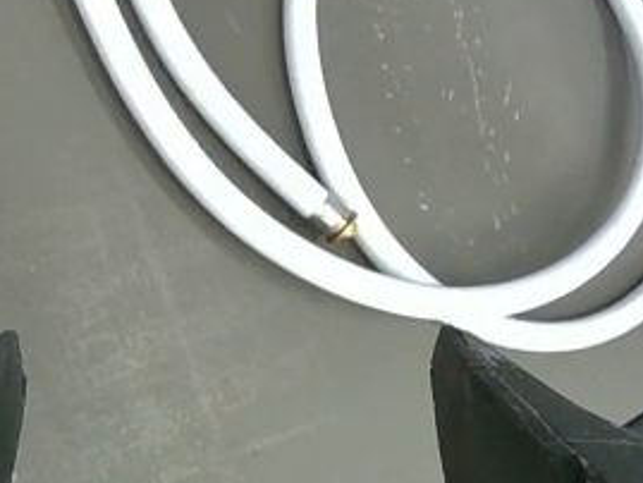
How do point [278, 383] and point [617, 290] compare, which is closer to the camera?
(A) point [617, 290] (B) point [278, 383]
(B)
how far away is point [383, 125] from the camera in this shot
(A) 0.415 m (B) 1.487 m (C) 0.786 m
(A)
Of the two, point [87, 63] and point [362, 49], which is closest to the camera?
(A) point [87, 63] (B) point [362, 49]
(A)
Tell me the distance from the camera to point [211, 32].
(A) 0.375 m (B) 0.562 m
(A)
What is the depth value of point [333, 316]?
(A) 0.191 m (B) 0.388 m
(B)
